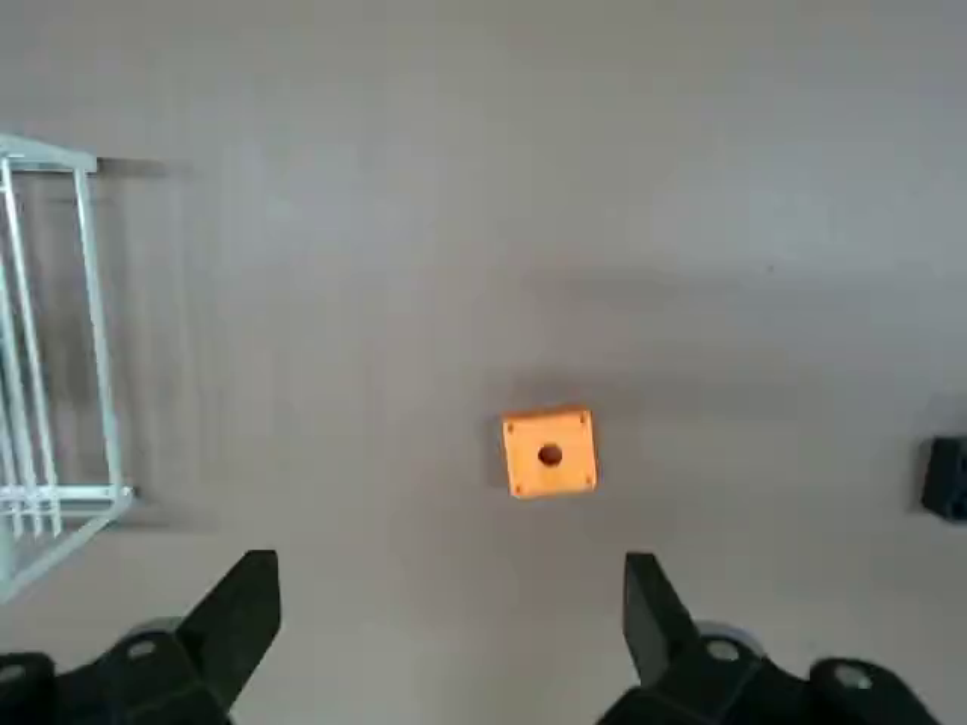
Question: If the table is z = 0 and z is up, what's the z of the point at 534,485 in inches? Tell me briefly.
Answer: It's 1.4 inches up.

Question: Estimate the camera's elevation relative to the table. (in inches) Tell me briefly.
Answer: It's 20.7 inches up.

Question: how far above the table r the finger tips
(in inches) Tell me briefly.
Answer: I'd estimate 15.0 inches.

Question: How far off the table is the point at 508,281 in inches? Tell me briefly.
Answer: It's 0.0 inches up.

